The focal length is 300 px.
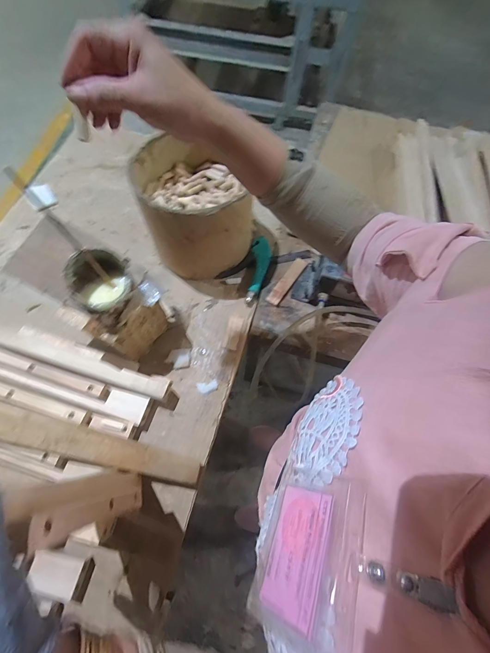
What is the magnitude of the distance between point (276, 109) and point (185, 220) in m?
2.109

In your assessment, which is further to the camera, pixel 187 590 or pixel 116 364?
pixel 187 590

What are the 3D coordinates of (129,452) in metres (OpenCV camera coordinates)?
(-0.175, 0.192, 0.453)

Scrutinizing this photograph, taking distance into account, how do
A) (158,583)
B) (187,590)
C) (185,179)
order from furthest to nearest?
1. (187,590)
2. (185,179)
3. (158,583)

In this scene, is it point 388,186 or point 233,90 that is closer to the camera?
point 388,186

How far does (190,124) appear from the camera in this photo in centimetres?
26.2

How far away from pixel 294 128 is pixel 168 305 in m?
2.198

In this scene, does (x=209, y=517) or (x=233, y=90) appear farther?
(x=233, y=90)

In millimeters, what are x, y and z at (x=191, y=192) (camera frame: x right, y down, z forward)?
(-105, -261, 582)

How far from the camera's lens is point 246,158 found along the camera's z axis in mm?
290

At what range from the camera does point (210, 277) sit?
63.5 cm

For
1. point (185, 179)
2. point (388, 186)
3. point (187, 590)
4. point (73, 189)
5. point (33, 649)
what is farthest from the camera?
point (187, 590)

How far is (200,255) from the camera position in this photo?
0.560 meters

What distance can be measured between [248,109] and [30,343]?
218.1cm

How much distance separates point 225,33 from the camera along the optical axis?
1.640m

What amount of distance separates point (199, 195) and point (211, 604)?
1.391m

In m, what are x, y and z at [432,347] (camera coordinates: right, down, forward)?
(0.137, 0.015, 0.218)

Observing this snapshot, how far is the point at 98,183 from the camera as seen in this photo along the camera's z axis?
0.733 m

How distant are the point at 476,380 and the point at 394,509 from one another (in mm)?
94

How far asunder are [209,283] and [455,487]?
54.0cm

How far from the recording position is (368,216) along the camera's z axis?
1.119 feet

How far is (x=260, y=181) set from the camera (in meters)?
0.309

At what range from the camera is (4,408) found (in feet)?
1.452
